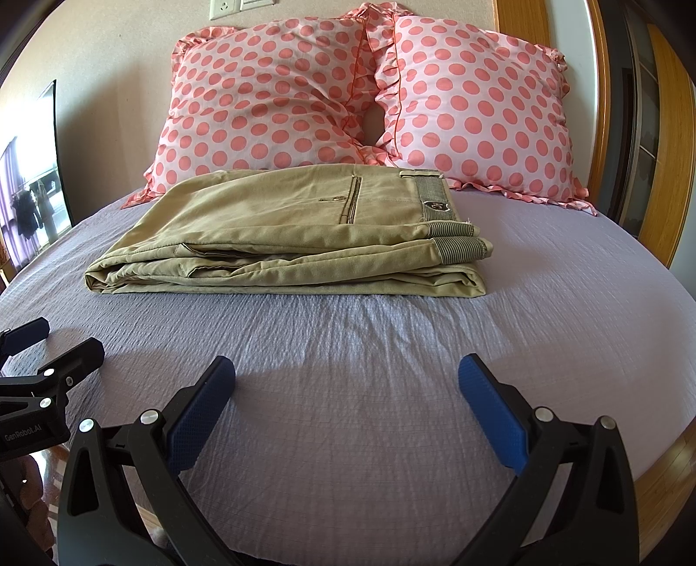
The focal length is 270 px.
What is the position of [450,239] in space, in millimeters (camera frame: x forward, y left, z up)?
(157, -64, 27)

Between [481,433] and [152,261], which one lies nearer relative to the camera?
[481,433]

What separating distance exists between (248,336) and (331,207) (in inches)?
5.35

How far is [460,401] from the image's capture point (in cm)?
10.2

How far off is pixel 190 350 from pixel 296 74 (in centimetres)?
49.6

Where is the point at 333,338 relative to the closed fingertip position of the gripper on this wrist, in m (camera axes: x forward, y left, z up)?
(0.006, 0.008, 0.008)

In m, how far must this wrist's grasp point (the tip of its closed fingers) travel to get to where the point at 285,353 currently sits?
0.032

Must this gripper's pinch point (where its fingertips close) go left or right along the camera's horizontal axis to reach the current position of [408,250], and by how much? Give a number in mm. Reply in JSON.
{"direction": "right", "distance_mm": 34}

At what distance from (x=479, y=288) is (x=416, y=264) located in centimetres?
4.9

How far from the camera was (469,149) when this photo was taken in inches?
13.78

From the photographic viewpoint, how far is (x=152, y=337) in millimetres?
129

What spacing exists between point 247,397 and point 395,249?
0.362 ft

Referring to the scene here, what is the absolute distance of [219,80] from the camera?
0.367 m

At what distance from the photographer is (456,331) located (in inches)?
5.38

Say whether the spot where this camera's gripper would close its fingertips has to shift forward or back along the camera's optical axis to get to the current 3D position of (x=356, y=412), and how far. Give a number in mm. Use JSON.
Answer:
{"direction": "back", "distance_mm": 28}

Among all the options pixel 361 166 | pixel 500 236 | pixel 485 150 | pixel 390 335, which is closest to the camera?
pixel 390 335

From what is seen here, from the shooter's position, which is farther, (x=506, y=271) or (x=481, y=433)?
(x=506, y=271)

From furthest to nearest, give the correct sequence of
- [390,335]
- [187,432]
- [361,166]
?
1. [361,166]
2. [390,335]
3. [187,432]

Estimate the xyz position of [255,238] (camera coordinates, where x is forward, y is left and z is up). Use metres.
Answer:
(0.155, 0.057, 0.027)

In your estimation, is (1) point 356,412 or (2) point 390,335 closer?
(1) point 356,412

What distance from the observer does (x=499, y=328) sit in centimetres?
13.7

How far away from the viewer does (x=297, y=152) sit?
1.289 ft

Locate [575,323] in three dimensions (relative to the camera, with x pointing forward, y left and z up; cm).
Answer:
(13.5, -16.0, -2.9)

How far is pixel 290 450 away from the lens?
8.6 cm

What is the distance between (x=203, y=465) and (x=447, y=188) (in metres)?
0.306

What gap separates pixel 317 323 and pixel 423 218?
13.0cm

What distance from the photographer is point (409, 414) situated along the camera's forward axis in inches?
3.91
